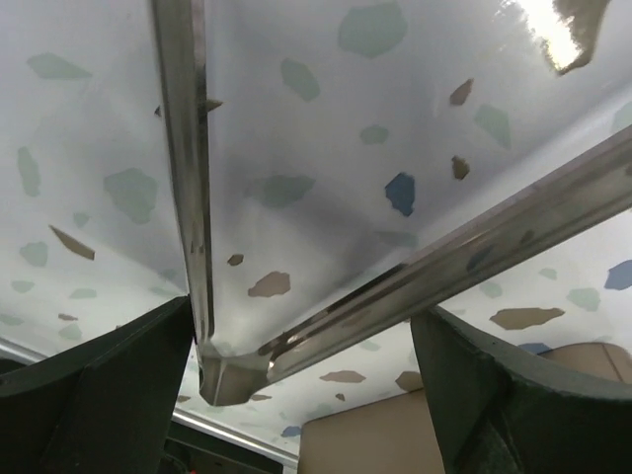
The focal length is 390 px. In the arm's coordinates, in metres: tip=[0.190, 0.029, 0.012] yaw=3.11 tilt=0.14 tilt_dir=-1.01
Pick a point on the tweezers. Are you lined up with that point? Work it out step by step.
Tweezers: at (189, 148)
Spot straight below the gripper: (302, 296)
Error right in the image ~ -0.031 m
Error up in the image ~ 0.063 m
Image right, in the arm's axes = (cos(yaw), sin(yaw)) = (cos(3.11), sin(3.11)) = (-1.000, 0.032)
Image up, in the arm's axes = (-sin(yaw), cos(yaw)) = (-0.032, -1.000)
Move = error right * image right + error up * image up = -0.031 * (-1.000, 0.032) + 0.063 * (-0.032, -1.000) = (0.029, -0.064) m
Goal = tip + move = (0.190, 0.029) + (0.029, -0.064) = (0.219, -0.035) m
Distance to move = sqrt(0.029**2 + (-0.064)**2) = 0.070 m
Lined up (within 0.02 m)? 0.070 >= 0.02, so no
